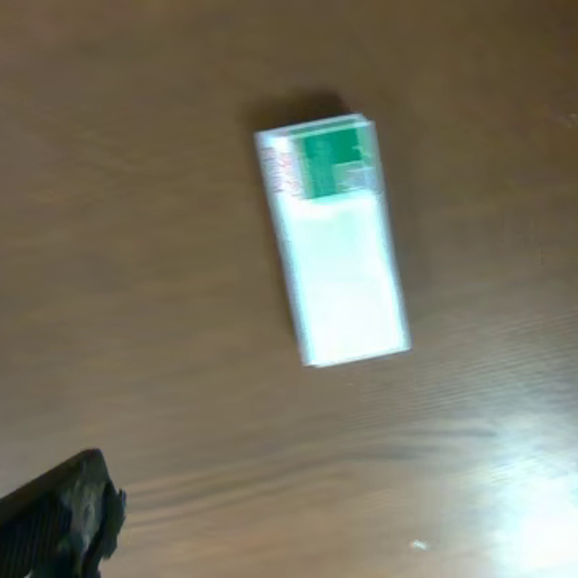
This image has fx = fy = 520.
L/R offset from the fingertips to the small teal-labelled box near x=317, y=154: Left by 0.9 centimeters
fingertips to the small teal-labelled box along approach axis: 18.8 centimeters
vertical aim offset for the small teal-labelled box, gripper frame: Up by 2.4 centimeters
